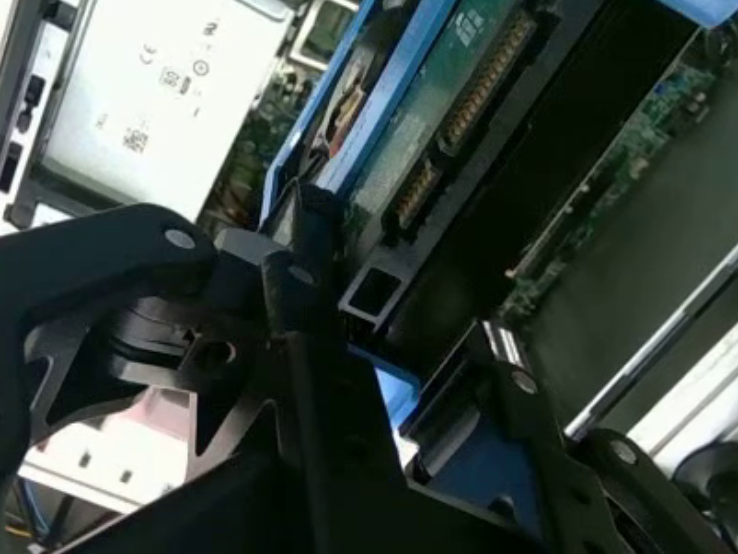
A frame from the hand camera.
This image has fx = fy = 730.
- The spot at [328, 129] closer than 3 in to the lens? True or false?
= False
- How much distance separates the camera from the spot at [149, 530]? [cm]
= 6.7
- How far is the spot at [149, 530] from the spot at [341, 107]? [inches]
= 5.4
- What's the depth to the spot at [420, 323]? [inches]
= 5.2
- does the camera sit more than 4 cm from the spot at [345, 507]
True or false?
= True
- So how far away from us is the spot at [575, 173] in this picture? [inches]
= 4.7
